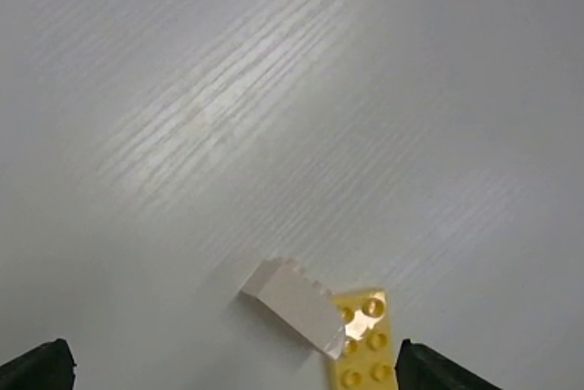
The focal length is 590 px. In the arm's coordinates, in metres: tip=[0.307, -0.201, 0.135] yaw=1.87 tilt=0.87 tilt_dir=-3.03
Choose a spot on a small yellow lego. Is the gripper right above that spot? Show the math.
Small yellow lego: pixel (362, 374)
Spot straight below the gripper: (184, 317)
Gap right in the image ≈ 0.086 m
Gap up in the image ≈ -0.030 m
Image right, in the arm's axes = (cos(yaw), sin(yaw)) = (cos(1.87), sin(1.87)) = (-0.295, 0.956)
Image up, in the arm's axes = (-sin(yaw), cos(yaw)) = (-0.956, -0.295)
Move = gap right · image right + gap up · image up = 0.086 · (-0.295, 0.956) + (-0.030) · (-0.956, -0.295) = (0.003, 0.091) m
Target = tip + move = (0.307, -0.201) + (0.003, 0.091) = (0.310, -0.110) m
Length of the move = √(0.003² + 0.091²) = 0.091 m
Lined up (within 0.02 m)? 0.091 ≥ 0.02, so no
